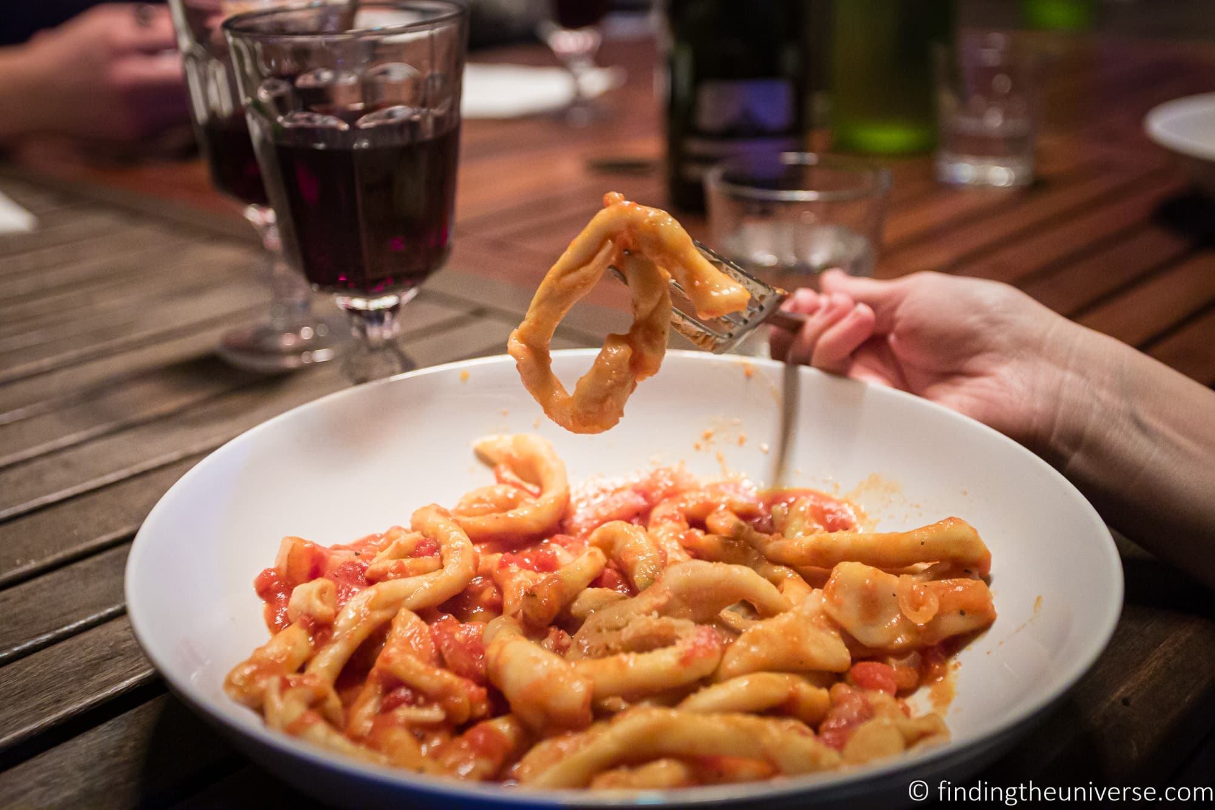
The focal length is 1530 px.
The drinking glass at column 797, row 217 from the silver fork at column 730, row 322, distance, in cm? About 17 cm
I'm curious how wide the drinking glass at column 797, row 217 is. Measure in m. About 0.08 m
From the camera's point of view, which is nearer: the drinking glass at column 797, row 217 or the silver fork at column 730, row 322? The silver fork
